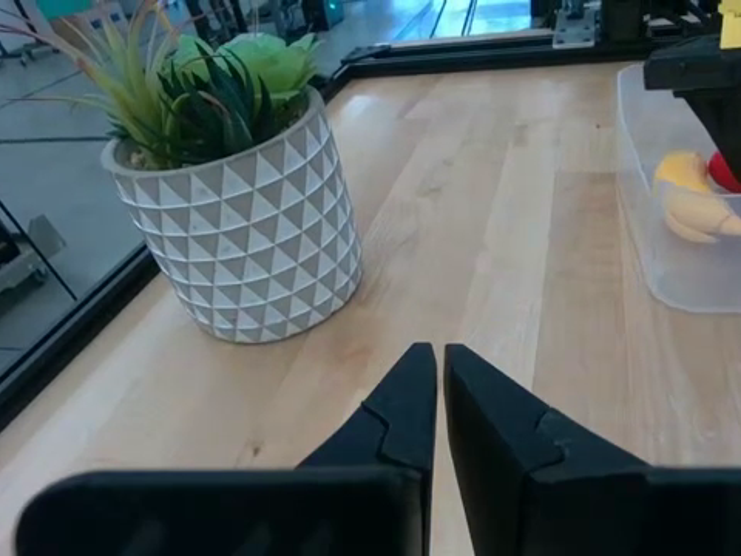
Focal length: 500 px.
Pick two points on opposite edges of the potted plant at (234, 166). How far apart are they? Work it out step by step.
Actual span ≈ 12.2 cm
Edge pixels: (122, 198), (333, 138)
Apparent span = √((333 − 122)² + (198 − 138)²) = 219 px
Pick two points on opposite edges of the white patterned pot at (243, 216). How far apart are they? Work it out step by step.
Actual span ≈ 12.4 cm
Edge pixels: (152, 252), (348, 200)
Apparent span = √((348 − 152)² + (252 − 200)²) = 203 px
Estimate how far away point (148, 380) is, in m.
0.322
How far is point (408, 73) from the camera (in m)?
0.718
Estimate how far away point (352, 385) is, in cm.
29.2
